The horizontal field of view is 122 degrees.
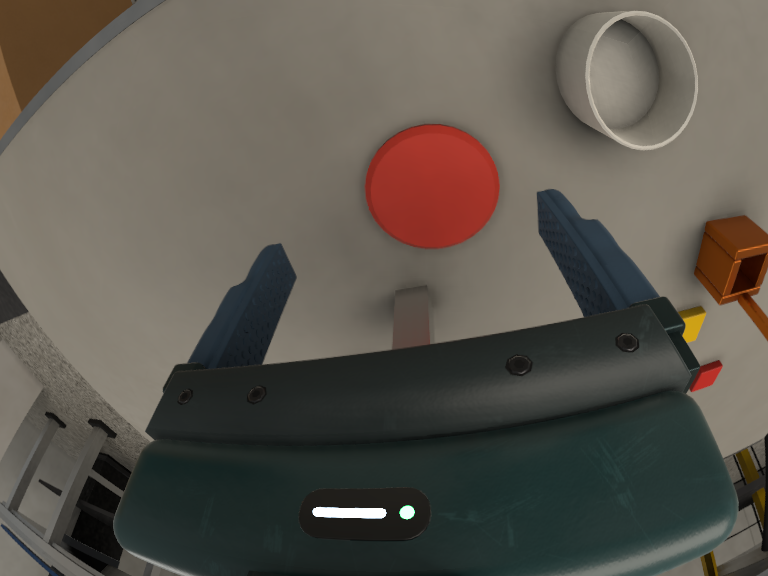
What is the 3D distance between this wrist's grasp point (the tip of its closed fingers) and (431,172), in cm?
7.2

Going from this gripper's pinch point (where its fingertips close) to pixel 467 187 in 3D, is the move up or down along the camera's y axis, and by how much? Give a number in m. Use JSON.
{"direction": "up", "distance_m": 0.038}

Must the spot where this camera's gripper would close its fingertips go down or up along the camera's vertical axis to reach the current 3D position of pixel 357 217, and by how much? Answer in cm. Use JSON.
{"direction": "up", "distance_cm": 2.4}

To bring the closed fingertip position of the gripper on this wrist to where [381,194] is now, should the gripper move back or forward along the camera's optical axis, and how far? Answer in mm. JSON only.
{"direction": "forward", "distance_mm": 64}

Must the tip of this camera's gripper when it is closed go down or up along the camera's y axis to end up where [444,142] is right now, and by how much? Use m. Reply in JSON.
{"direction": "up", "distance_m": 0.060}

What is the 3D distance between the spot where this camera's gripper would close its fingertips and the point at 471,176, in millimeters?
80

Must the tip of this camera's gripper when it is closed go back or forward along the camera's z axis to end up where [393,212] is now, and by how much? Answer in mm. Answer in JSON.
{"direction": "forward", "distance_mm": 71}

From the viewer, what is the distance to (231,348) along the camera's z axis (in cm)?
10.7

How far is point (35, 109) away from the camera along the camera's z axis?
0.570 feet

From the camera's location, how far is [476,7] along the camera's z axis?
149mm

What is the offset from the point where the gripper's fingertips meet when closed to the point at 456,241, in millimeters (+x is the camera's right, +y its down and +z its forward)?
(37, -8, 81)

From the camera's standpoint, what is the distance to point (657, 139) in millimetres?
149

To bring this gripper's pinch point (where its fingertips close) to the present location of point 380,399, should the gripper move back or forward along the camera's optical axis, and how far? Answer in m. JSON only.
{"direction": "back", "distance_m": 0.091}

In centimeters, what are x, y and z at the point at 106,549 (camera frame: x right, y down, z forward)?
(-327.5, 308.6, 254.8)

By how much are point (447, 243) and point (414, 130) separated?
3.03 inches

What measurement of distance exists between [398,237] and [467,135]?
3.10 inches

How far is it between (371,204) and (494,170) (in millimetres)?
78

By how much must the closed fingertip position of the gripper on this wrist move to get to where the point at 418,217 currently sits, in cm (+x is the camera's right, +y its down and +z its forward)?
(1.1, -2.2, 7.2)

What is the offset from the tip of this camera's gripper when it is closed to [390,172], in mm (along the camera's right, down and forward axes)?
(-6, -46, 55)

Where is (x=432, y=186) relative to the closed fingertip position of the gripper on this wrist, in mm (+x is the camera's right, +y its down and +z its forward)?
(19, -39, 59)
